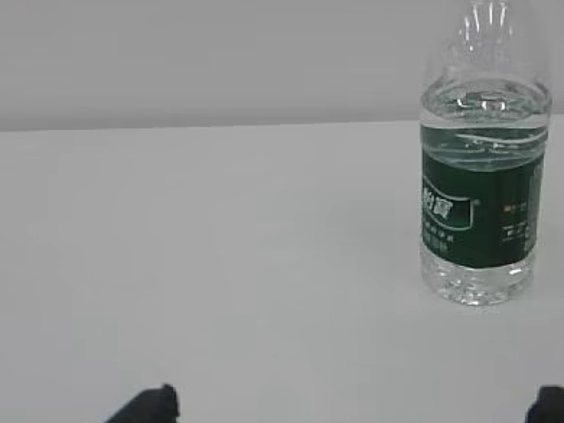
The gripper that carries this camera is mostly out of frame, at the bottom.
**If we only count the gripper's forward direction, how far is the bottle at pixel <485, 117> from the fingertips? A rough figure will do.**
Approx. 8 in.

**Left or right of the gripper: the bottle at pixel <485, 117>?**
Right.

